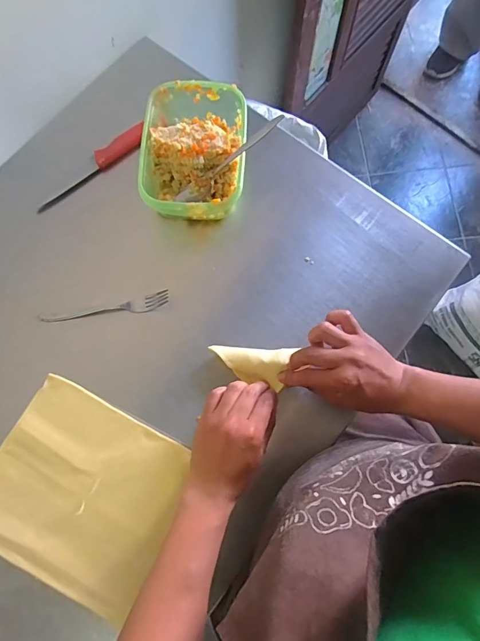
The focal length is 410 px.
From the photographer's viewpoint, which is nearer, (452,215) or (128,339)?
(128,339)

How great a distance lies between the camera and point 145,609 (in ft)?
1.173

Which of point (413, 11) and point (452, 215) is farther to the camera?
point (413, 11)

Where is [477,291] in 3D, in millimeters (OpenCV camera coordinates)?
(739, -90, 1266)

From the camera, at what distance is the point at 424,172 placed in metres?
1.606

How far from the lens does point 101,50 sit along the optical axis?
0.618 metres

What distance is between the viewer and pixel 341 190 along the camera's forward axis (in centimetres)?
57.9

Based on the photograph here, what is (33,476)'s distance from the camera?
18.71 inches

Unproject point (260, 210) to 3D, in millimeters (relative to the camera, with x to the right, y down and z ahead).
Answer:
(29, -153, 569)

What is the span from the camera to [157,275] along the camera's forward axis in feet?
1.801

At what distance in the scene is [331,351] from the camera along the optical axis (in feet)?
1.434

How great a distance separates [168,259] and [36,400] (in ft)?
0.796

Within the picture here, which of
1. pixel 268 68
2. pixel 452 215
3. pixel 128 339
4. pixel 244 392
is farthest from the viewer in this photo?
pixel 452 215

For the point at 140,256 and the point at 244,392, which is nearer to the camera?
the point at 244,392

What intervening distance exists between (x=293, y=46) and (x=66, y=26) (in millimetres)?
529

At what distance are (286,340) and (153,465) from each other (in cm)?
21.9

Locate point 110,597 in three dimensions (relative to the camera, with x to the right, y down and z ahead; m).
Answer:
(-0.142, 0.305, 0.448)

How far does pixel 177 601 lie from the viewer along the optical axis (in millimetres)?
361

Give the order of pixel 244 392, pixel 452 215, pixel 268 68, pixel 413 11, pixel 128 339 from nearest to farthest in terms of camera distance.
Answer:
pixel 244 392
pixel 128 339
pixel 268 68
pixel 452 215
pixel 413 11

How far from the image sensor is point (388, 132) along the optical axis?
5.351 ft

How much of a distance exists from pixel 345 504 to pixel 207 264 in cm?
34.9

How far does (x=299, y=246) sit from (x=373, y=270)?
4.10 inches

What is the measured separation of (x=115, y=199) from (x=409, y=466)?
19.60 inches
